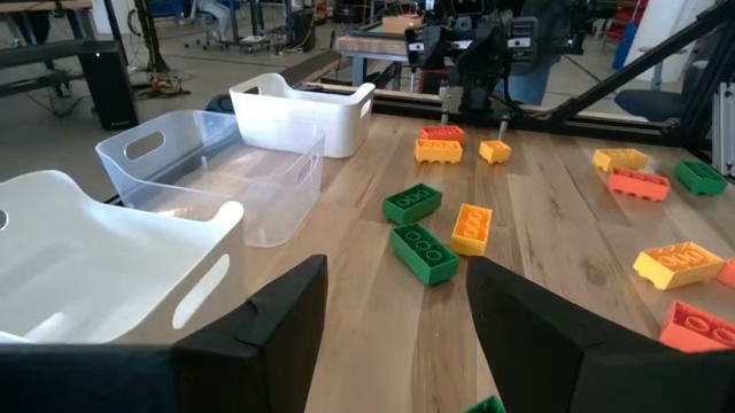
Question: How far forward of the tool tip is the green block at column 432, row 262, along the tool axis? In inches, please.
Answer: 7.4 in more.

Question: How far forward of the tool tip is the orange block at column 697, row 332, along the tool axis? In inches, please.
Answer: 4.8 in more.

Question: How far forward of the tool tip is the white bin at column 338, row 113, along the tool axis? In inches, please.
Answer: 16.5 in more.

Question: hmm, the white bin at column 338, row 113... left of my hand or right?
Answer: I'm going with left.

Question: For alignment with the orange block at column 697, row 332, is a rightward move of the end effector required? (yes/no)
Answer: Yes

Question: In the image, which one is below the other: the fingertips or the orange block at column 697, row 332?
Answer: In the image, the orange block at column 697, row 332 is below the fingertips.

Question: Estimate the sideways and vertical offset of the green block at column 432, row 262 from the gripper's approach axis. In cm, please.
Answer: It's 4.2 cm to the right and 9.5 cm down.

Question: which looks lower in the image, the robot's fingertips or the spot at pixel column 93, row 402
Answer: In the image, the spot at pixel column 93, row 402 appears lower than the robot's fingertips.

